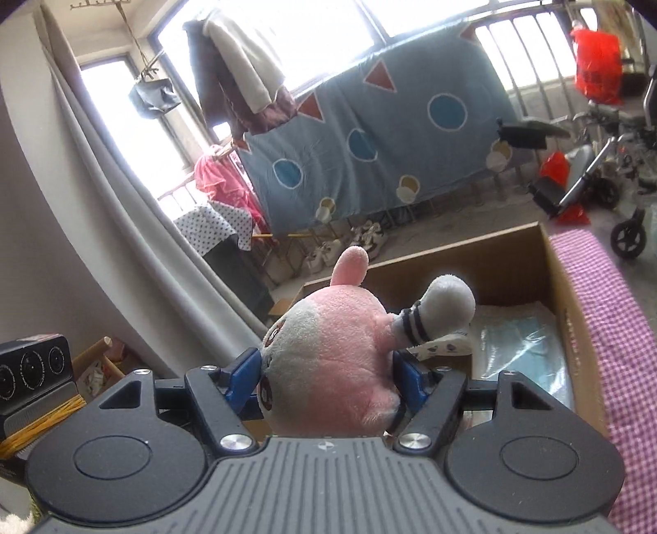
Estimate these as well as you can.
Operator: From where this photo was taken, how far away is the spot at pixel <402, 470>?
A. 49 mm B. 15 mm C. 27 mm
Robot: A
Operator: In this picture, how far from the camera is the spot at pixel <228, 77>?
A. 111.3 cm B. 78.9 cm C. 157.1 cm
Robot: A
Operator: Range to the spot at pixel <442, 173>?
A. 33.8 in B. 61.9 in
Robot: B
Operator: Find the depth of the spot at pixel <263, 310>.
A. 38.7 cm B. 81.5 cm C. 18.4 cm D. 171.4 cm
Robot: D
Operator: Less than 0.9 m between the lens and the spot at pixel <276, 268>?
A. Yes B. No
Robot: B
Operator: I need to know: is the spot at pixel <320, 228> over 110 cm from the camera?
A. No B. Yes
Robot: B
